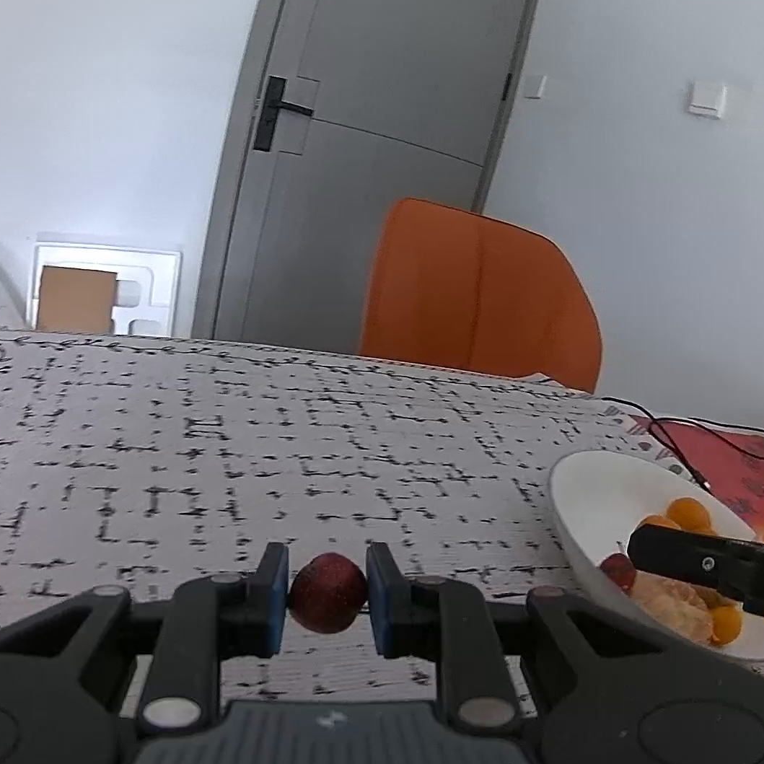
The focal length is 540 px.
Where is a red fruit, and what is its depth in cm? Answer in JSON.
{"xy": [329, 589], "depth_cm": 12.4}
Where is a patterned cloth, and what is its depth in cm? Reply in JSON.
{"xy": [32, 469], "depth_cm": 26.1}
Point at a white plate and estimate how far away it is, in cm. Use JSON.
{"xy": [602, 492], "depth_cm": 34.3}
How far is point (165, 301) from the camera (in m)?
1.588
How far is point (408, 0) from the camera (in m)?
1.271
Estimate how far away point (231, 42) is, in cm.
124.9
